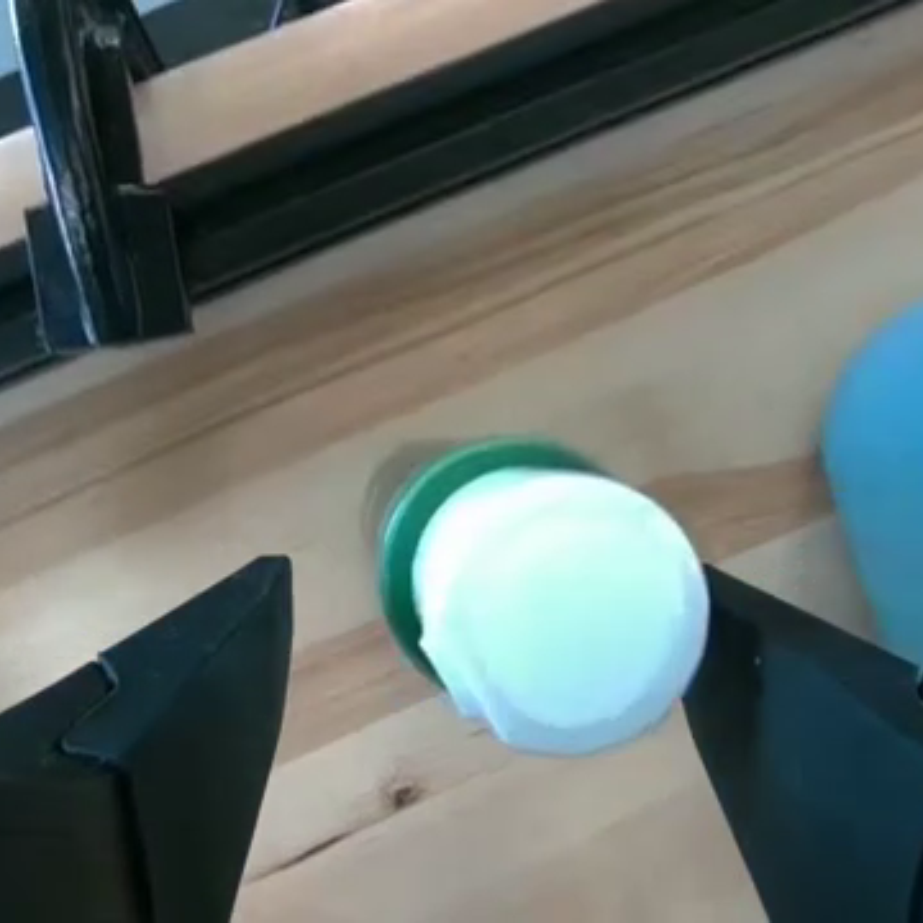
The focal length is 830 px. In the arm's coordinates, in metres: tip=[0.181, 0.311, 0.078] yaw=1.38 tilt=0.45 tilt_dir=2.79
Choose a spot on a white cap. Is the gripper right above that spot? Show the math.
White cap: at (555, 567)
Spot straight below the gripper: (487, 613)
Offset right in the image ≈ 0.000 m
Offset up in the image ≈ 0.007 m
Image right, in the arm's axes = (cos(yaw), sin(yaw)) = (cos(1.38), sin(1.38)) = (0.190, 0.982)
Image up, in the arm's axes = (-sin(yaw), cos(yaw)) = (-0.982, 0.190)
Move = offset right × image right + offset up × image up = 0.000 × (0.190, 0.982) + 0.007 × (-0.982, 0.190) = (-0.007, 0.001) m
Goal = tip + move = (0.181, 0.311) + (-0.007, 0.001) = (0.174, 0.312) m
Distance to move = √((-0.007)² + 0.001²) = 0.007 m
Lined up (within 0.02 m)? 0.007 < 0.02, so yes
